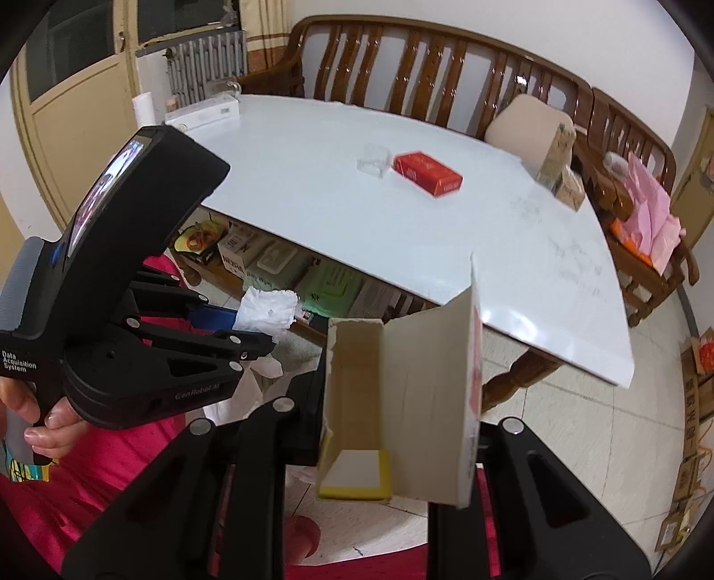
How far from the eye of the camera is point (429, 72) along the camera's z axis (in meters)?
1.03

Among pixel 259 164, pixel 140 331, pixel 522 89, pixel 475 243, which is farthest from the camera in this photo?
pixel 522 89

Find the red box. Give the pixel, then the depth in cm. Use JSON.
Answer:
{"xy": [427, 173], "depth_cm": 33.1}

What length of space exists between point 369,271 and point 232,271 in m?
0.51

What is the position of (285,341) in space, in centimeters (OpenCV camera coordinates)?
(-20.3, 15.3, 74.6)

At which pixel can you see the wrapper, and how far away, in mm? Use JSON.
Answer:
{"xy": [373, 163], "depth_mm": 378}

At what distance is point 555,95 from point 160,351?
5.357 ft

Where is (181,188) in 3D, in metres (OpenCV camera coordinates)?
(-0.053, -0.029, 0.066)

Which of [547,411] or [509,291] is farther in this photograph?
[547,411]

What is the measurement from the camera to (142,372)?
7.2 centimetres

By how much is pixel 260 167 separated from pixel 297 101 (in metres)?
0.40

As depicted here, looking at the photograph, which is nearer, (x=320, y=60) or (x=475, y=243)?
(x=475, y=243)

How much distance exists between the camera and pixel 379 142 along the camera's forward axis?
17.03 inches

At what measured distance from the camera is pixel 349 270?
26.9cm

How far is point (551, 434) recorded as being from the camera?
0.60 m

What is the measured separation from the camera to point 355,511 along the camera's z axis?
0.48 m

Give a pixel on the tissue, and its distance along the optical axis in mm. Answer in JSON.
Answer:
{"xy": [268, 310], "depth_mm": 178}

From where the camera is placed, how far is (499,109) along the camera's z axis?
39.47 inches

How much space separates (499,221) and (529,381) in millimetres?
249

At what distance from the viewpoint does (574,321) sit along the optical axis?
0.23 meters
